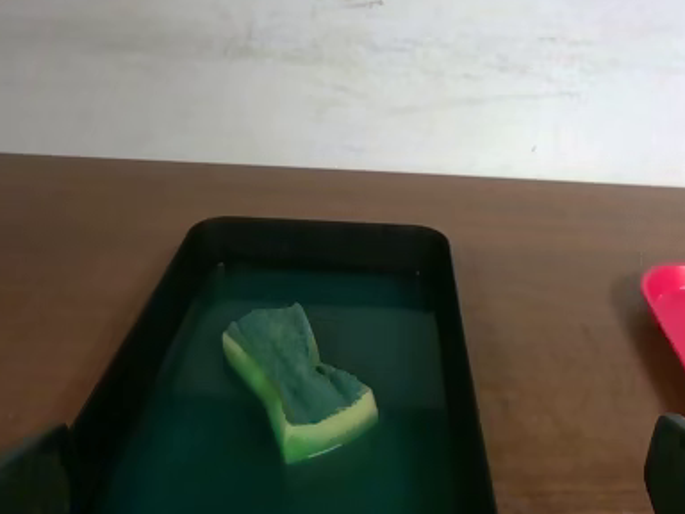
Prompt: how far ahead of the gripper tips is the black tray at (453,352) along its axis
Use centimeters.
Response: 21.4

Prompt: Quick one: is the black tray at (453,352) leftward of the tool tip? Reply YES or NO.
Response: NO

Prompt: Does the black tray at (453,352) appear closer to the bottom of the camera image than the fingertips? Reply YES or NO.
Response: NO

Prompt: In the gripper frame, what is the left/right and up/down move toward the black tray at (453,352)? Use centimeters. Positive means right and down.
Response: [5.2, 13.8]

